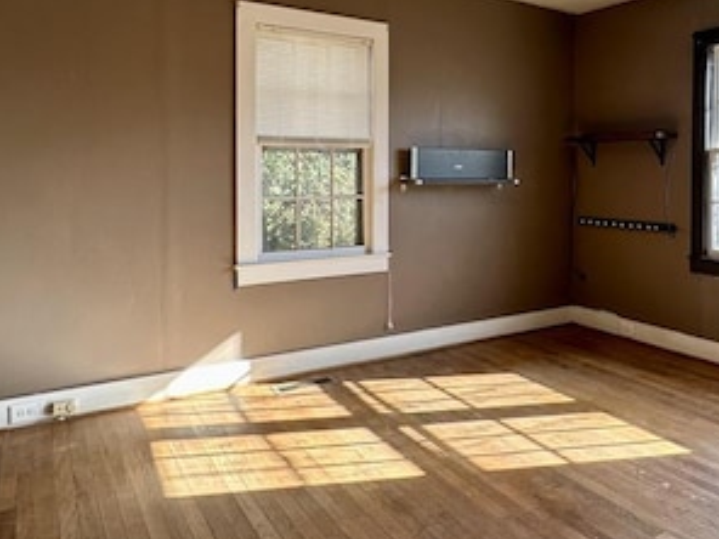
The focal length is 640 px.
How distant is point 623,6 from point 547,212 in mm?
1805

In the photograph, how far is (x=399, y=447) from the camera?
3.27 m

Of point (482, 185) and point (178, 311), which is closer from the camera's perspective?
point (178, 311)

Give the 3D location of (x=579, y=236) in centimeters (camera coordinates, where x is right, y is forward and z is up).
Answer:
(191, 529, 28)

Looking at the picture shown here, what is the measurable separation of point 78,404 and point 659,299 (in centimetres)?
369

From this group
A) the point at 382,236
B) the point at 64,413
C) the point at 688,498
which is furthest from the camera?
the point at 382,236

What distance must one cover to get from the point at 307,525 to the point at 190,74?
2.61 metres

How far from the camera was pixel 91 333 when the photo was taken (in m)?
3.99

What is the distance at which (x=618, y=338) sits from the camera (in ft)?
16.0

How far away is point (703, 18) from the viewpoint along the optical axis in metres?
3.92

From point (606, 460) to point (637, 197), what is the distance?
8.10 ft

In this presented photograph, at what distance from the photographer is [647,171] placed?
452 cm

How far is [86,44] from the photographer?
12.4ft

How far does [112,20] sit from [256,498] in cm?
262

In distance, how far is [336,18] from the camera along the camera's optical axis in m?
4.28

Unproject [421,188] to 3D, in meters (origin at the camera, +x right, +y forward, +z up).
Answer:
(0.49, 4.74, 0.61)

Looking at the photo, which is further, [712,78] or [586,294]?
[586,294]

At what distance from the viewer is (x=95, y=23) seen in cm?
378

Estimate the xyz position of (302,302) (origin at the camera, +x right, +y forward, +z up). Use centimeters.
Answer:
(-31, 448, -18)

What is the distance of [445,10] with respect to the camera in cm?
463

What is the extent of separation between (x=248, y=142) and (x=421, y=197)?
4.21 feet

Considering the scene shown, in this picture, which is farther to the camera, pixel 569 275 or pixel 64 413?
pixel 569 275

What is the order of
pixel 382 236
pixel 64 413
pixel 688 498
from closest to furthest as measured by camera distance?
pixel 688 498
pixel 64 413
pixel 382 236
